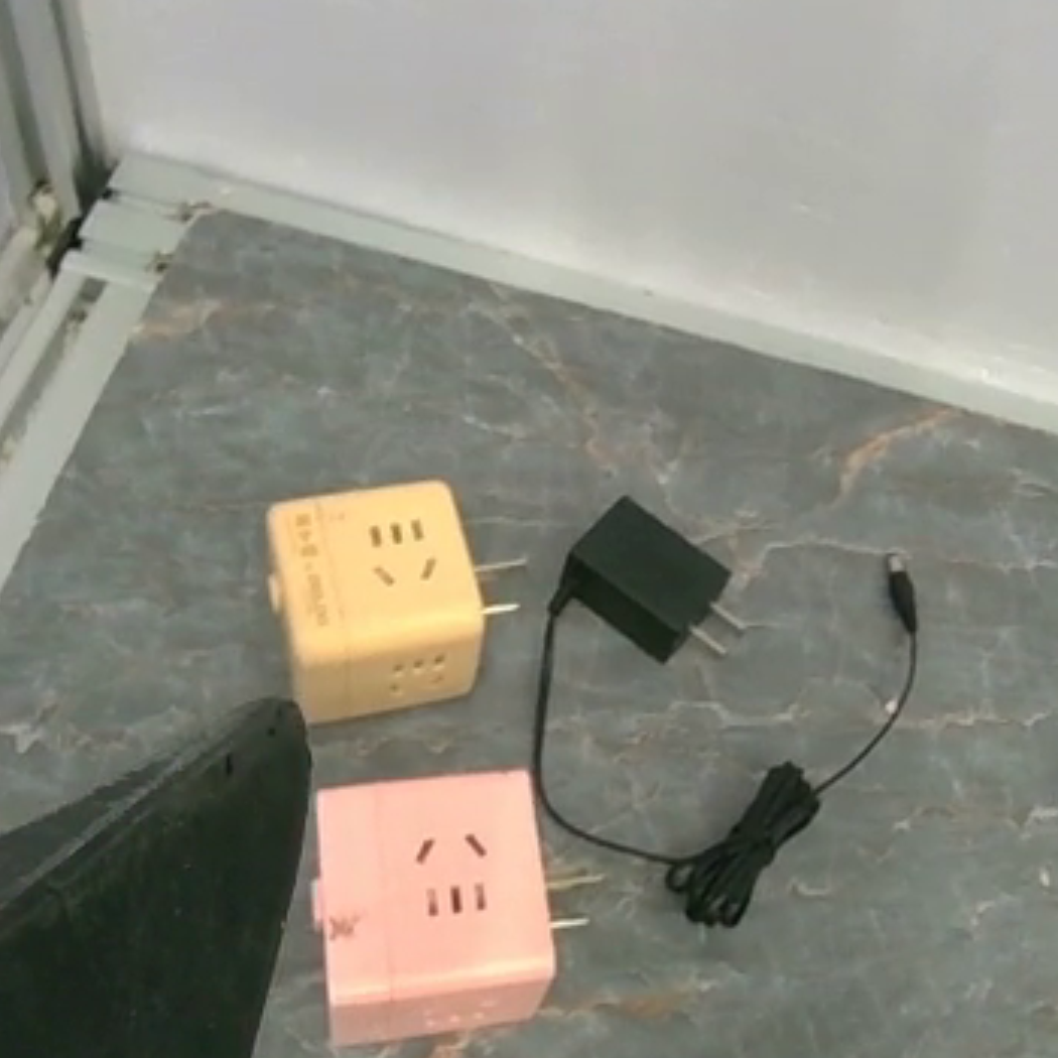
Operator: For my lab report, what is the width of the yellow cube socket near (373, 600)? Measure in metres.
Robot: Somewhere near 0.06m.
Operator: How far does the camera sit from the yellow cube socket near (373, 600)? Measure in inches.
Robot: Roughly 15in.
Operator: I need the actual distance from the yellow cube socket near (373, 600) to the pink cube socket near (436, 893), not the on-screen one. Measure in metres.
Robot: Approximately 0.09m.
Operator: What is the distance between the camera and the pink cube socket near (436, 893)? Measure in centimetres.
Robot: About 35cm.
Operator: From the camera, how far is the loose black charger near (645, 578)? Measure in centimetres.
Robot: 45cm, roughly.
